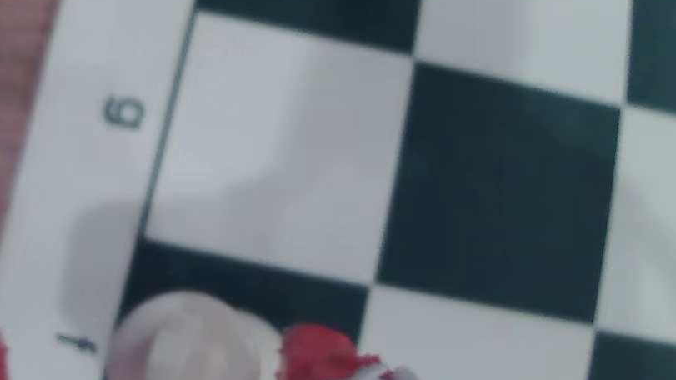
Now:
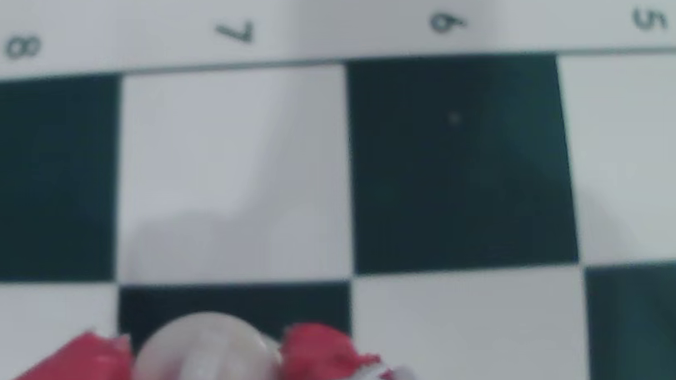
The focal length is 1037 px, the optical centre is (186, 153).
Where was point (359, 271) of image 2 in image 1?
[629, 101]
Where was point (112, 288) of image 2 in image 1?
[408, 63]
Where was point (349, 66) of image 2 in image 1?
out of view
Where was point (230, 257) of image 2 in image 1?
[521, 59]
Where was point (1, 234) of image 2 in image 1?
out of view
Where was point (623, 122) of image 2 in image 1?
out of view
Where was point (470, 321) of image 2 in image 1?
out of view
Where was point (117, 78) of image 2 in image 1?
out of view
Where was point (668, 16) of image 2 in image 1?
out of view
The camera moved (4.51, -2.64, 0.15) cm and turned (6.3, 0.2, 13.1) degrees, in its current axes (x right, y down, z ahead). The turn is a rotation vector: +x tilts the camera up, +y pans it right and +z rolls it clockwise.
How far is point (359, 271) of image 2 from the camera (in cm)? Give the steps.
In image 1: (629, 101)
Lens distortion: too large to triangulate
Depth ≈ 15.9 cm
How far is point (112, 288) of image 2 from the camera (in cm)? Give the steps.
In image 1: (408, 63)
Lens distortion: small
Corrected for the turn = (408, 63) rotated by (-6.3, -0.2, -13.1) degrees = (390, 129)
Shift in x = 390 - 112 = 278 px
Pixels from centre = 390 - 186 = 204 px
Depth = (focal length * move right - pixels from centre * move ahead) / shift = (1037 * 4.51 - 204 * 0.15) / 278 = (4676.87 - 30.6) / 278 = 4646.27 / 278 = 16.7 cm
